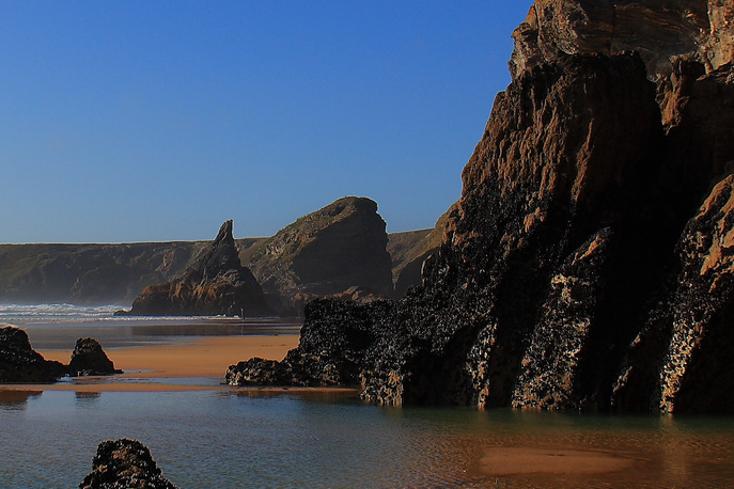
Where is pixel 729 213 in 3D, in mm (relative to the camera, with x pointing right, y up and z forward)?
(4894, 418, 14989)

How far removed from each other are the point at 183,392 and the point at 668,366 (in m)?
8.07

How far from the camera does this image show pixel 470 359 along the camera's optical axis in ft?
53.4

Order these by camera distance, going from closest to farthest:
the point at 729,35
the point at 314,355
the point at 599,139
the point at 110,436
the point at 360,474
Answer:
the point at 360,474
the point at 110,436
the point at 599,139
the point at 314,355
the point at 729,35

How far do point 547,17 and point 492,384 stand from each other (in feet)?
52.1

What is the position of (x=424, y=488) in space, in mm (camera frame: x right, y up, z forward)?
(476, -2097, 8972)

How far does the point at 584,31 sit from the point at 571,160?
12126mm

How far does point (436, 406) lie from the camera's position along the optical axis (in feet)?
52.3

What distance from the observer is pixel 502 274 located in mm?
16503

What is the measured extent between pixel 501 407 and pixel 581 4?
14929 mm

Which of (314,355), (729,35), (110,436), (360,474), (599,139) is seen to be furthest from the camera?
(729,35)

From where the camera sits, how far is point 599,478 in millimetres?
9476

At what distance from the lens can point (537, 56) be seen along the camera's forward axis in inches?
1186

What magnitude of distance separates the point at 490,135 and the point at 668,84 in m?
2.99

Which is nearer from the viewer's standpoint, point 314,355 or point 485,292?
point 485,292

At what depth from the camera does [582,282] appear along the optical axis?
15.5 meters

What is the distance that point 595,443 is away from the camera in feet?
38.6

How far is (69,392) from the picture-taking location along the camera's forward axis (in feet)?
57.9

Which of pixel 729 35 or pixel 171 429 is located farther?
pixel 729 35

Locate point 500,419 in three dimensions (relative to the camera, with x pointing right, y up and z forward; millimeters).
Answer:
(1749, -2348, 14173)

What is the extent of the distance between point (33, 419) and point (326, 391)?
20.6 ft

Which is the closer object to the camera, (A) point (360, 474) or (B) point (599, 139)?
(A) point (360, 474)

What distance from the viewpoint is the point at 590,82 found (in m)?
16.2
